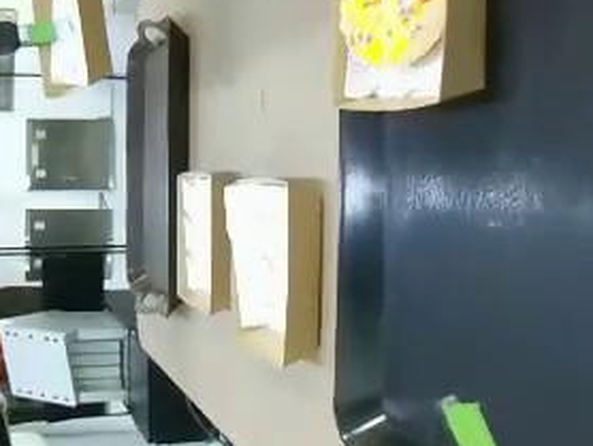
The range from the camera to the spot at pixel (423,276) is 45.4 centimeters.
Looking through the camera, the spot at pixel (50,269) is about 256.0 centimeters away.
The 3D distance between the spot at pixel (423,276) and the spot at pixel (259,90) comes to 33.0 centimeters.
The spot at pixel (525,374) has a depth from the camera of 36.7 centimeters.
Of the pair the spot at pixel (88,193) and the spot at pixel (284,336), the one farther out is the spot at pixel (88,193).
